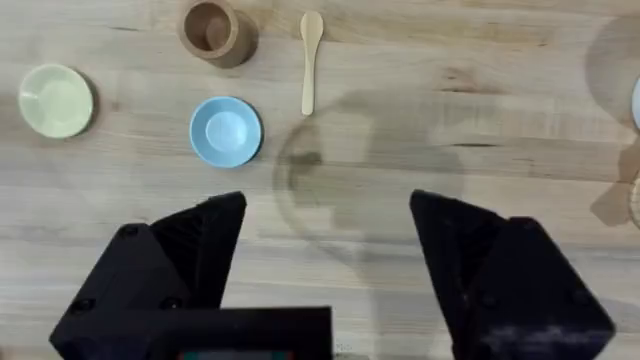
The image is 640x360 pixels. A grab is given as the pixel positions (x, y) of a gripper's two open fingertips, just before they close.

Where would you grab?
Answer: [[224, 91], [231, 171]]

